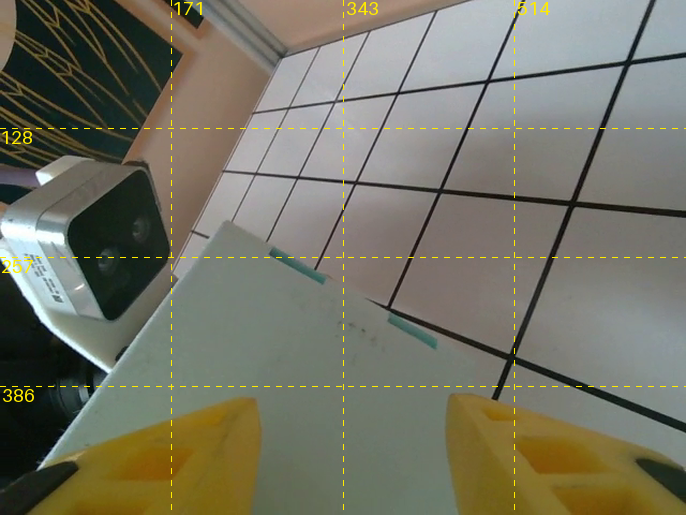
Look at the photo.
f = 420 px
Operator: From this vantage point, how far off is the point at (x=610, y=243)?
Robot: 0.230 m
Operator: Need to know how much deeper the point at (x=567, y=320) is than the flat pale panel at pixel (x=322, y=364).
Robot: 0.107 m
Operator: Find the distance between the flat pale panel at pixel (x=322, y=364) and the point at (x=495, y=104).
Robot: 0.280 m
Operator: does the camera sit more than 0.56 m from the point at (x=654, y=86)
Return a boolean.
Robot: false
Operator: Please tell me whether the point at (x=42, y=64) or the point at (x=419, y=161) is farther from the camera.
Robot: the point at (x=42, y=64)
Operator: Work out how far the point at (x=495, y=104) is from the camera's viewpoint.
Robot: 0.324 m
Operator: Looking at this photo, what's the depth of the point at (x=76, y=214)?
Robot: 0.122 m
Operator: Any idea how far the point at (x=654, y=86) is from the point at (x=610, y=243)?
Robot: 0.102 m
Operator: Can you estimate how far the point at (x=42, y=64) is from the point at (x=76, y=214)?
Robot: 0.566 m
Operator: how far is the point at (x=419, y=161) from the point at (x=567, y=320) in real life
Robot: 0.181 m
